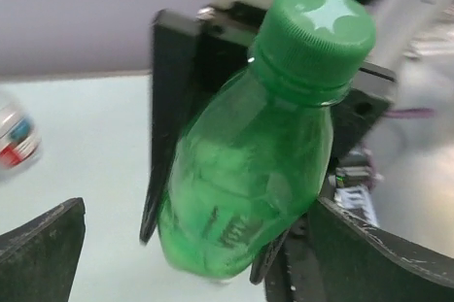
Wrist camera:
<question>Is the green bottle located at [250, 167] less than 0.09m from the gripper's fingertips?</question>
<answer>yes</answer>
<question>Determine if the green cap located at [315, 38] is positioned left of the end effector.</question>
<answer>no</answer>
